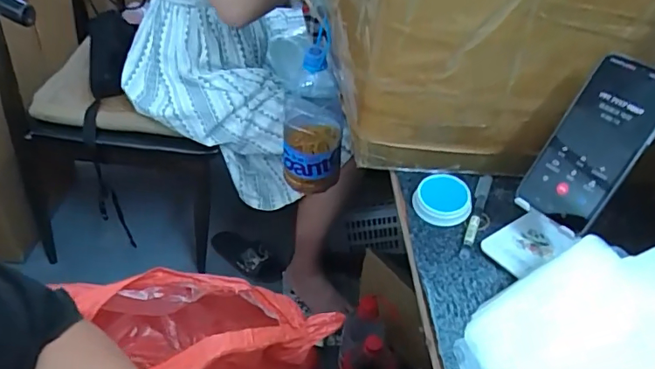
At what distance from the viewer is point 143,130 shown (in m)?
1.063

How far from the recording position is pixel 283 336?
1.950 feet

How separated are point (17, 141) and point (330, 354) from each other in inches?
32.73

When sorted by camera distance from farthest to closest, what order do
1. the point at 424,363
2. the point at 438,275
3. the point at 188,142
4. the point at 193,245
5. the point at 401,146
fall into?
the point at 193,245 → the point at 188,142 → the point at 424,363 → the point at 401,146 → the point at 438,275

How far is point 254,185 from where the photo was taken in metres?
1.063

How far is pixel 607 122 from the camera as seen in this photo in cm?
44.7

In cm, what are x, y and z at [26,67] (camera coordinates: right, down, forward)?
(-59.8, -23.2, 100.0)

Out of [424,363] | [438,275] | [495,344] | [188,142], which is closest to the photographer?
[495,344]

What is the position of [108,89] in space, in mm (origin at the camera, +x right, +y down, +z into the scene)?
(-495, -214, 1133)

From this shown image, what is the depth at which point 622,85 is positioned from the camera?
0.442 meters

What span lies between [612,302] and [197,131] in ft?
2.681

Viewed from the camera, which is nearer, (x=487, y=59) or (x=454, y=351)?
(x=454, y=351)

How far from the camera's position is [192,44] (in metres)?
1.021

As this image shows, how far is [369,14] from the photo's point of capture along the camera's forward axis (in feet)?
1.702

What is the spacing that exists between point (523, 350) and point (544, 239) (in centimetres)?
15.4

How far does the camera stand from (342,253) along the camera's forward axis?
1.307 meters

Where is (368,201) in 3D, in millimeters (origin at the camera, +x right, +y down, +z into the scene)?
(101, 42, 1219)

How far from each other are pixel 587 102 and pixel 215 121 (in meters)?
0.723

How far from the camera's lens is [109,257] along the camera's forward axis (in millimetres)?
1236

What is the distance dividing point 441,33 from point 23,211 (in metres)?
1.068

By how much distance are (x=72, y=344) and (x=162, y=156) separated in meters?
0.757

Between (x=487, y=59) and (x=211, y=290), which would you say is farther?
(x=211, y=290)

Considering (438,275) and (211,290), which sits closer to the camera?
(438,275)
